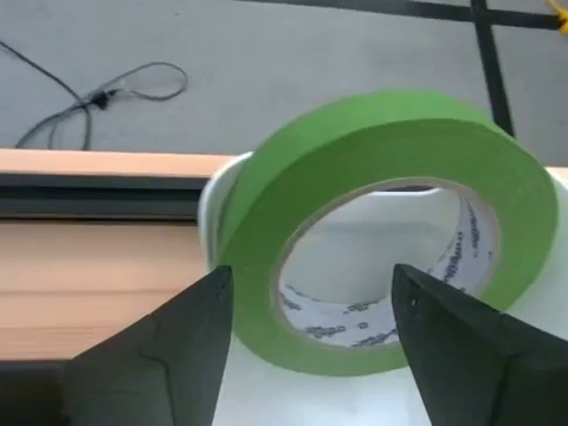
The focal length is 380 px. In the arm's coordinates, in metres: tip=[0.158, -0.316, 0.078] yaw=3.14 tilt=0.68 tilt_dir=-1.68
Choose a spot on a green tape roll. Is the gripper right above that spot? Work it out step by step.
Green tape roll: at (383, 140)
Going straight down, the gripper lands at: (297, 296)
Gap right in the image ~ 0.016 m
Gap up in the image ~ 0.035 m
Image right, in the arm's axes = (cos(yaw), sin(yaw)) = (cos(3.14), sin(3.14)) = (-1.000, 0.002)
Image up, in the arm's axes = (-sin(yaw), cos(yaw)) = (-0.002, -1.000)
Move = gap right * image right + gap up * image up = 0.016 * (-1.000, 0.002) + 0.035 * (-0.002, -1.000) = (-0.016, -0.035) m
Target = tip + move = (0.158, -0.316) + (-0.016, -0.035) = (0.142, -0.351) m
Length of the move = sqrt((-0.016)**2 + (-0.035)**2) = 0.038 m
Lined up (within 0.02 m)? 0.038 >= 0.02, so no
